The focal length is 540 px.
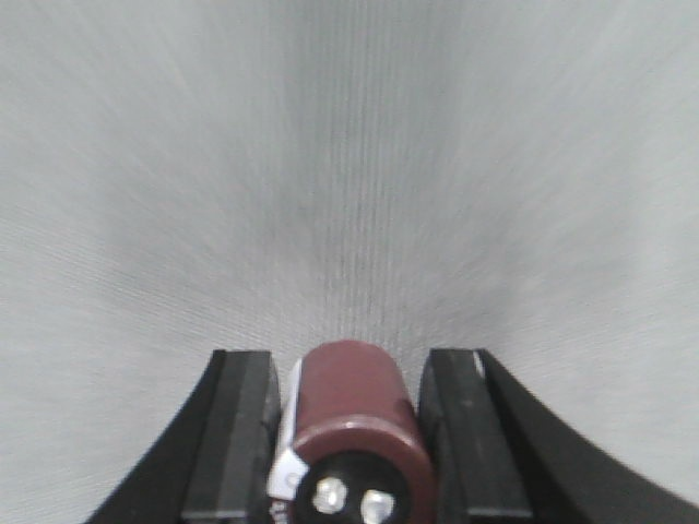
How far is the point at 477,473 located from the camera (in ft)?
0.248

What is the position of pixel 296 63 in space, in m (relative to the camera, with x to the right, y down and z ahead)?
(-0.017, -0.059, 0.176)

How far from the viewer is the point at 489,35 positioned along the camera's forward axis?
17.8cm

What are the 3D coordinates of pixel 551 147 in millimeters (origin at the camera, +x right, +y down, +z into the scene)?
(68, -32, 182)

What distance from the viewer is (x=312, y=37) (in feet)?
0.575

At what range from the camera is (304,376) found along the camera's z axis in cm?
10.9

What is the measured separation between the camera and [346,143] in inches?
7.04

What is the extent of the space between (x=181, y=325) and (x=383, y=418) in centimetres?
10.9

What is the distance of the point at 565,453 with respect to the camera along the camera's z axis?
0.074 meters

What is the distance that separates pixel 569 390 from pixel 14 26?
0.713 ft

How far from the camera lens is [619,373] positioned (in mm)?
187

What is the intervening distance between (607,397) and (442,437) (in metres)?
0.128

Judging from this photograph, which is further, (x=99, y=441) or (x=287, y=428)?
(x=99, y=441)

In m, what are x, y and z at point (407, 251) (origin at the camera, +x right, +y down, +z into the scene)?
(0.020, 0.003, 0.182)

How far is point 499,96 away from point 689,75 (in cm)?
6.5

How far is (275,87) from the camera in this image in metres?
0.176

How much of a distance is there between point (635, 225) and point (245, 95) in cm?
13.8

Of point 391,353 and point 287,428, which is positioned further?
point 391,353

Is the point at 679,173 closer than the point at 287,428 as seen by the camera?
No

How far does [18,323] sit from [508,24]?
0.618 feet

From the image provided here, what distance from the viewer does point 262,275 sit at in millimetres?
181
